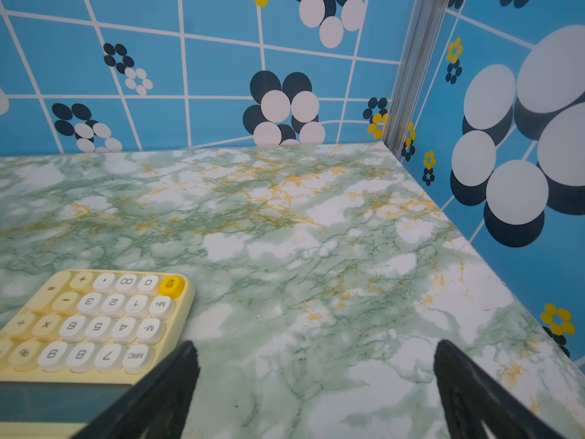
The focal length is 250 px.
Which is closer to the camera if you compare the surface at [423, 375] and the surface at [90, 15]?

the surface at [423, 375]

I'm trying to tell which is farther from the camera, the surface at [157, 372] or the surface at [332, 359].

the surface at [332, 359]

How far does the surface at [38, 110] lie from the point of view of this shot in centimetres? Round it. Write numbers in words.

forty-one centimetres

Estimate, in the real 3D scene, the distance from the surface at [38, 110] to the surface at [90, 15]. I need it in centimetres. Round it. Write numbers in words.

seventeen centimetres

